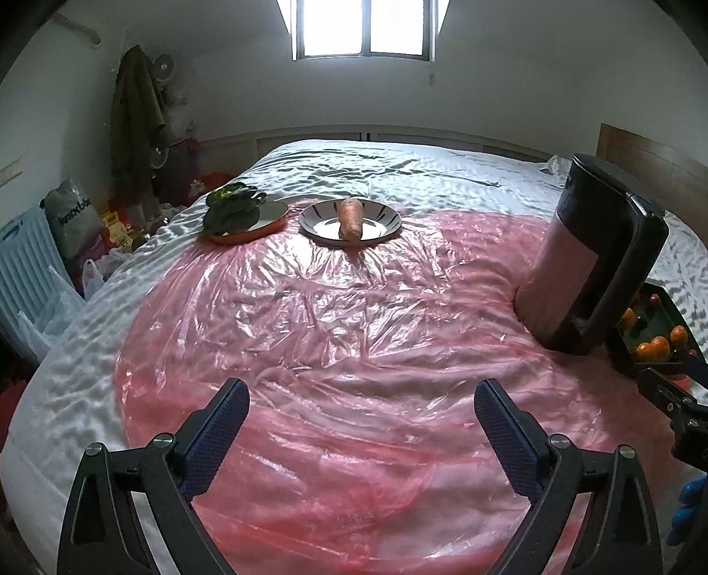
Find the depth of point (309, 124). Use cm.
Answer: About 174.6cm.
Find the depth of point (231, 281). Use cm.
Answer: About 36.0cm.
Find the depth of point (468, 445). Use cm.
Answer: About 18.5cm.
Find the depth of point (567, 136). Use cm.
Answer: About 148.6cm.
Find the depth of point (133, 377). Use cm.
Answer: About 23.0cm.
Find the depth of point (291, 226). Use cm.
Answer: About 51.5cm.
